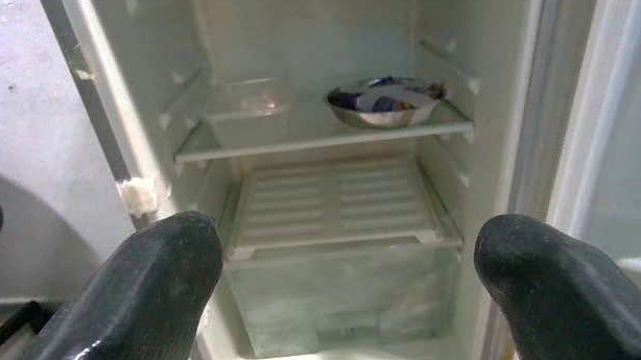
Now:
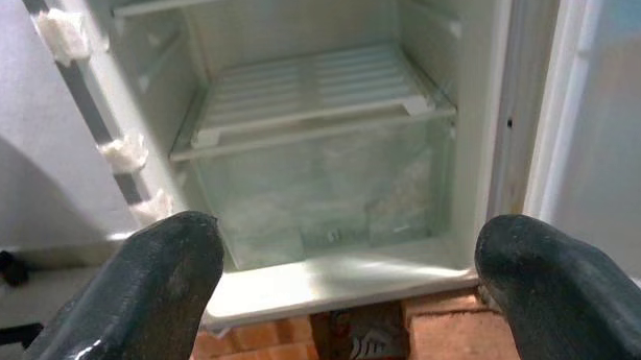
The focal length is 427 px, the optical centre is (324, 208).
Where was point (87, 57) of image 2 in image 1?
[155, 210]
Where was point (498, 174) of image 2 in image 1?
[496, 312]
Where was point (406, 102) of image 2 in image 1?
[418, 234]
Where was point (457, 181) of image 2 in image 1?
[461, 297]
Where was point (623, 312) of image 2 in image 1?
on the gripper
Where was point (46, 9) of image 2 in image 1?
[128, 177]
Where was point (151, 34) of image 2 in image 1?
[200, 160]
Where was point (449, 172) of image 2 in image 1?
[454, 287]
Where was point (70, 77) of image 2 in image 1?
[138, 223]
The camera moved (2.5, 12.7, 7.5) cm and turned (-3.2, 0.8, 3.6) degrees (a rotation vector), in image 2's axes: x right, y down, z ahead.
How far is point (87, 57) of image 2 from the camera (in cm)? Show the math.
Match in image 1: (155, 210)
Lens distortion: small
Without the rotation = (155, 210) rotated by (3.2, -0.8, -3.6) degrees = (148, 197)
Parallax in y = 197 − 57 = 140 px
Pixels from centre = 197 − 208 = -11 px
Depth = (focal length × move down − pixels from centre × move ahead) ÷ parallax = (427 × 12.7 − (-11) × 7.5) ÷ 140 = (5422.9 − (-82.5)) ÷ 140 = 5505.4 ÷ 140 = 39.3 cm
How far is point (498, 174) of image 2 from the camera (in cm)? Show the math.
Match in image 1: (496, 312)
Lens distortion: small
Without the rotation = (496, 312) rotated by (3.2, -0.8, -3.6) degrees = (493, 276)
Parallax in y = 276 − 174 = 102 px
Pixels from centre = 276 − 208 = 68 px
Depth = (focal length × move down − pixels from centre × move ahead) ÷ parallax = (427 × 12.7 − 68 × 7.5) ÷ 102 = (5422.9 − 510) ÷ 102 = 4912.9 ÷ 102 = 48.2 cm
